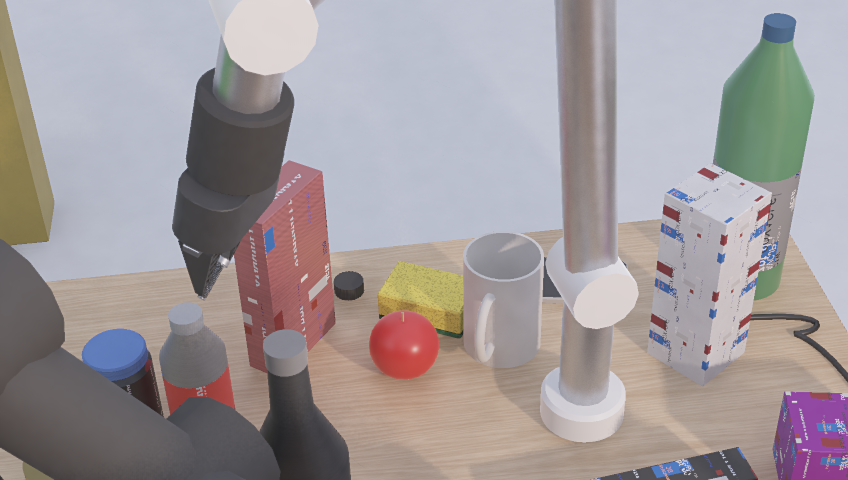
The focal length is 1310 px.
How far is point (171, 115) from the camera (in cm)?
285.2
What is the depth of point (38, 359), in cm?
77.0
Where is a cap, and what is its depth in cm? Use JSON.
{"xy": [348, 285], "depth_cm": 140.4}
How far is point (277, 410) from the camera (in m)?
0.930
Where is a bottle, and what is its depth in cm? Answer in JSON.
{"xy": [768, 134], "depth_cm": 126.1}
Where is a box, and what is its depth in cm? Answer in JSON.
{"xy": [707, 272], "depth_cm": 121.2}
